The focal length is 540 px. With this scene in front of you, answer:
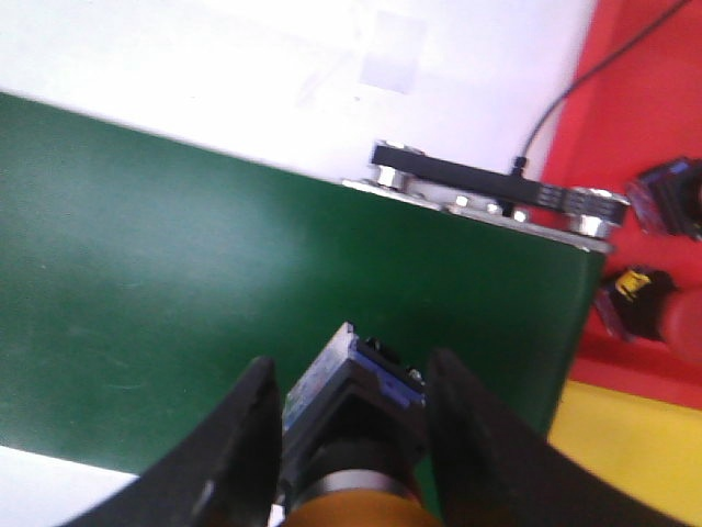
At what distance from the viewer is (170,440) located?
0.793 feet

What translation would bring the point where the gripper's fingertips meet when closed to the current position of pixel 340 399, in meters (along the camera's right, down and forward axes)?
(-0.005, 0.001, 0.005)

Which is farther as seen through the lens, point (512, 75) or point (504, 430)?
point (512, 75)

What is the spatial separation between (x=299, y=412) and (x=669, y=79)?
29.3 cm

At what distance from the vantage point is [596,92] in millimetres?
303

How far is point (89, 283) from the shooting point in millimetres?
234

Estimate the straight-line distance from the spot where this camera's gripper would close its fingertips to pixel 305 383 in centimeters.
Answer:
3.9

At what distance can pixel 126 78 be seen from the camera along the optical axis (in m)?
0.294

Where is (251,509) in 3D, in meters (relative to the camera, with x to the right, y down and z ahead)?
(-0.015, 0.041, 0.086)

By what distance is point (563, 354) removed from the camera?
249 mm

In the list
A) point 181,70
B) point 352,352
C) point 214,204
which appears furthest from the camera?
point 181,70

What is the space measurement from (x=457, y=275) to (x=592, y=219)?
0.214 ft

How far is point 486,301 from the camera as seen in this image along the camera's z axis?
9.58 inches

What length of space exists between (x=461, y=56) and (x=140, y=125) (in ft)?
0.591

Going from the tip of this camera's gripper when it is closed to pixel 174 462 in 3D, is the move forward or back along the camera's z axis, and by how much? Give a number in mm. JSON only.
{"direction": "back", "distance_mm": 41}

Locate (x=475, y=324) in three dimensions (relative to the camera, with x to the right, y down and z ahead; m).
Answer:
(0.058, 0.033, 0.244)

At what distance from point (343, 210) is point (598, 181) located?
163mm

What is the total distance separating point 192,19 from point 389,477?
0.885 ft

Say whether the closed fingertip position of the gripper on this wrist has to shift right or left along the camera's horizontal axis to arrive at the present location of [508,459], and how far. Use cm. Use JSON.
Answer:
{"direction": "right", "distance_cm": 1.9}

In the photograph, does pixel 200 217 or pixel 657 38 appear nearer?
pixel 200 217

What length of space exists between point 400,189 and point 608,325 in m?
0.144

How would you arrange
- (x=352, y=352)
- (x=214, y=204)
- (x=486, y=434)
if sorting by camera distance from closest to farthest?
(x=486, y=434) → (x=352, y=352) → (x=214, y=204)

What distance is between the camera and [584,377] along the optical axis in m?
0.290

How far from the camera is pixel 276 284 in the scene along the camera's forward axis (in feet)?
0.780

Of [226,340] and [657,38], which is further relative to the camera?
[657,38]

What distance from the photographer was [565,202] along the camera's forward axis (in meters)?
0.244

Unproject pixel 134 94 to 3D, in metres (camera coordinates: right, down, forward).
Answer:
(-0.115, -0.084, 0.295)
